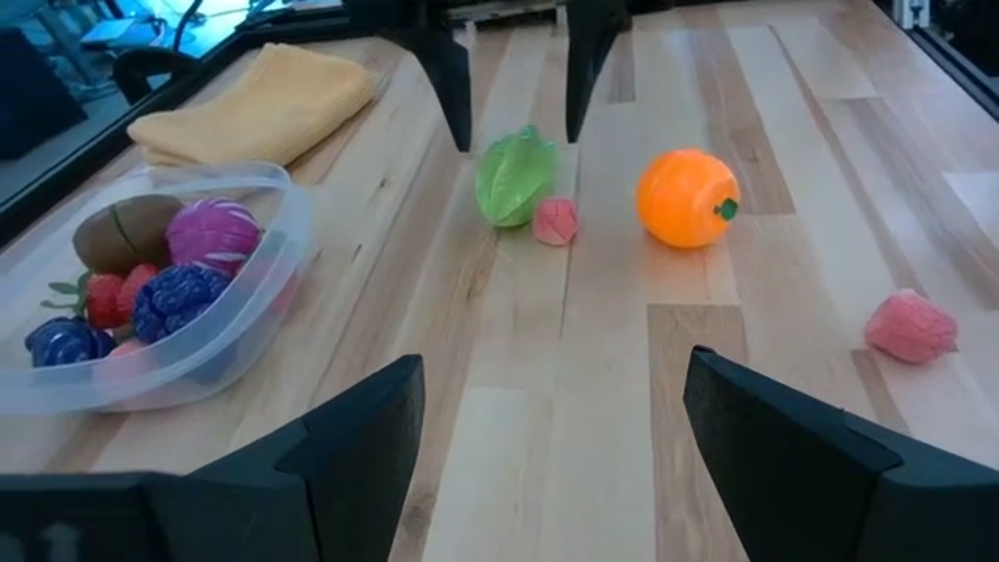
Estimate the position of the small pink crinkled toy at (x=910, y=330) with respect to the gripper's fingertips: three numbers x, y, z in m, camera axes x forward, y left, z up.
(0.108, -0.167, 0.000)
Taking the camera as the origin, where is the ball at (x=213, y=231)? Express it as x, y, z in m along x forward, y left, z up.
(0.291, 0.169, 0.032)
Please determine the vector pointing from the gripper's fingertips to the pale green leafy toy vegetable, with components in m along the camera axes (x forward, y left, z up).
(0.208, 0.003, 0.087)
